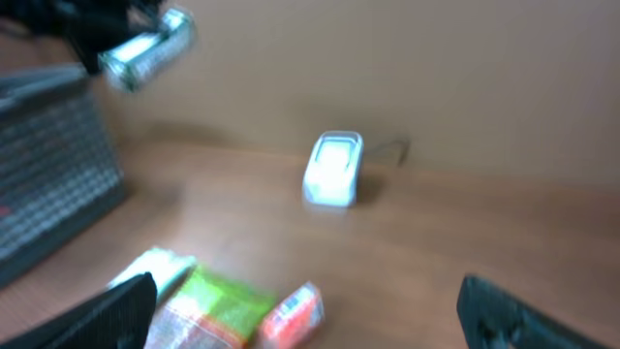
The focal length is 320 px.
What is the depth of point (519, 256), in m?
0.447
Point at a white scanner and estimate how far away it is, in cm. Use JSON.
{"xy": [334, 164], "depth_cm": 59.3}
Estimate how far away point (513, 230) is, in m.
0.491
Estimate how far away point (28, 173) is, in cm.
53.7
